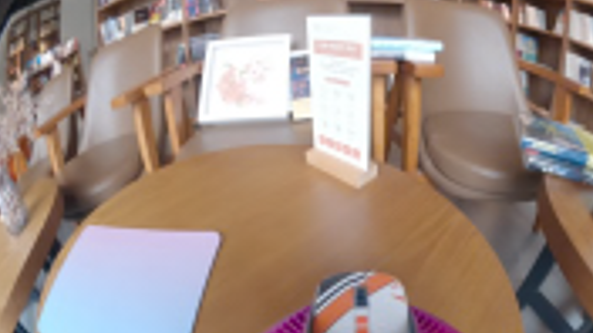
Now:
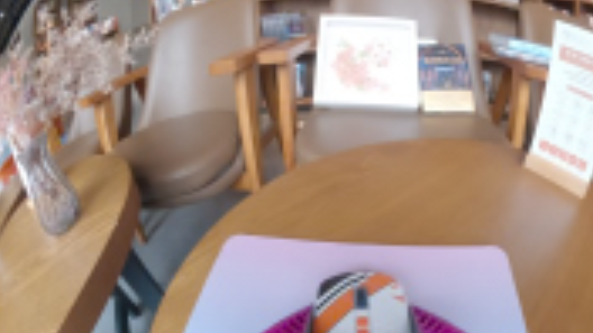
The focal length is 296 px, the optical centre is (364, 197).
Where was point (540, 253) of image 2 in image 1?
[256, 239]
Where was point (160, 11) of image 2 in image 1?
[106, 38]
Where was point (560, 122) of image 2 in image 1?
[328, 115]
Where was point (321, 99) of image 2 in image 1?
[206, 117]
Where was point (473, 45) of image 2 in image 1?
hidden
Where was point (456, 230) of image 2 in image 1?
[199, 220]
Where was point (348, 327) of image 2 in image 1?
moved
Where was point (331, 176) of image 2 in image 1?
[150, 185]
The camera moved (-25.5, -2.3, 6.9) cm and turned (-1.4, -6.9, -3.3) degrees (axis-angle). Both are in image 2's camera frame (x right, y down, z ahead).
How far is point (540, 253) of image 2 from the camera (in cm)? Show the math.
In image 1: (256, 239)
Lens distortion: too large to triangulate
Estimated depth ~ 24.9 cm
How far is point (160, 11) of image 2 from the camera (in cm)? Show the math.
In image 1: (106, 38)
Lens distortion: too large to triangulate
Estimated depth ~ 131.1 cm
